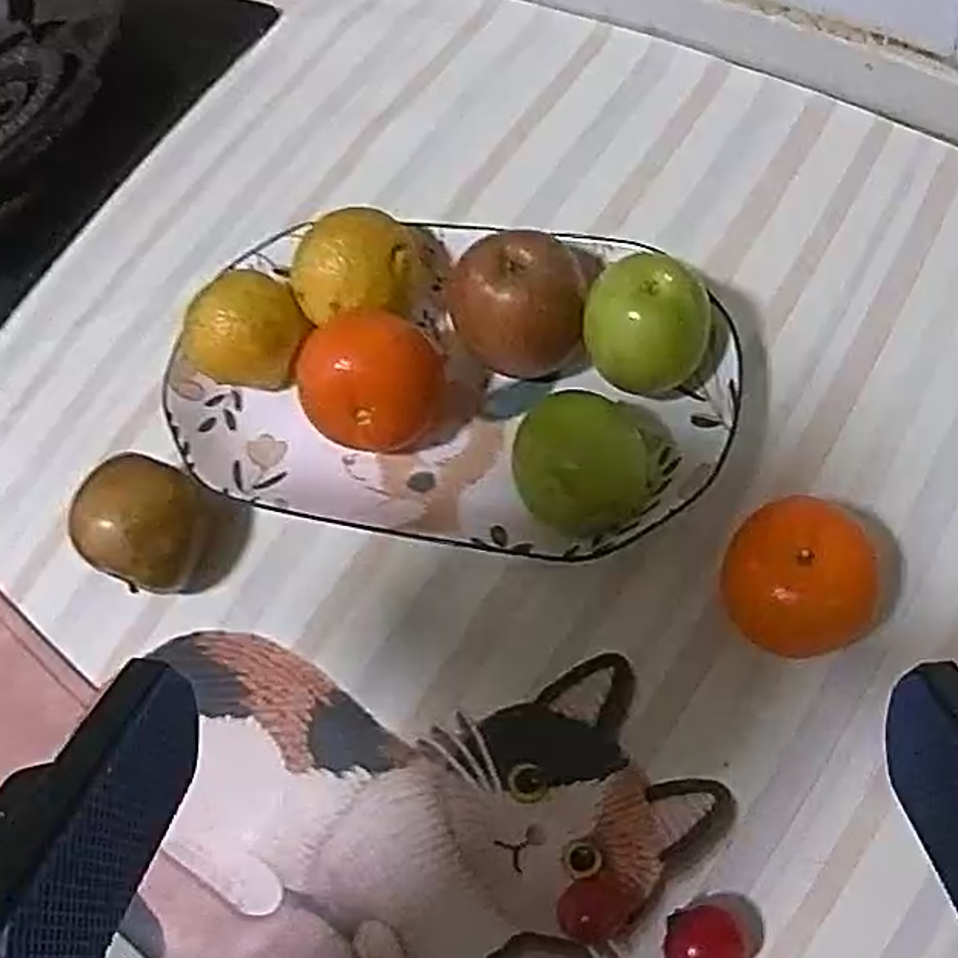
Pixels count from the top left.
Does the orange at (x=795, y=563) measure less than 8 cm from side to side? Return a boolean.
true
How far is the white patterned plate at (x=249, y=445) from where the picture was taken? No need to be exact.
About 45 cm from the camera.
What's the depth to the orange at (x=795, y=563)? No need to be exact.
About 34 cm from the camera.
